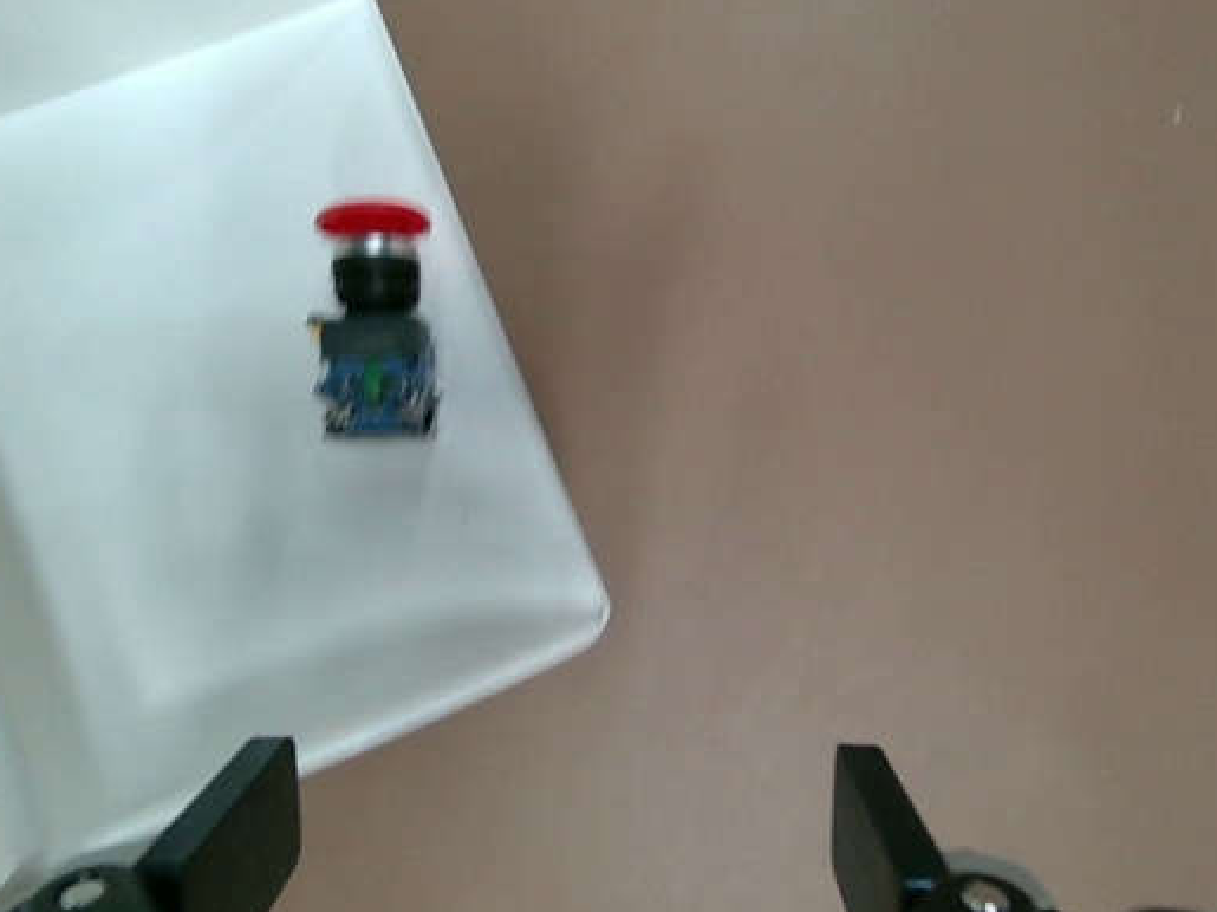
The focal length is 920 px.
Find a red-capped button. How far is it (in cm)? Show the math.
Location: (348, 218)
Endpoints: (317, 220), (428, 220)
Span in the image = 428 - 317 = 111 px
True span ~ 3.6 cm
Depth = focal length * true span / span in the image = 920 * 3.6 / 111 = 29.8 cm
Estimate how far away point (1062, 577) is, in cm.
45.8
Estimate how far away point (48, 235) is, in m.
0.34
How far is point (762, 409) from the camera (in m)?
0.47
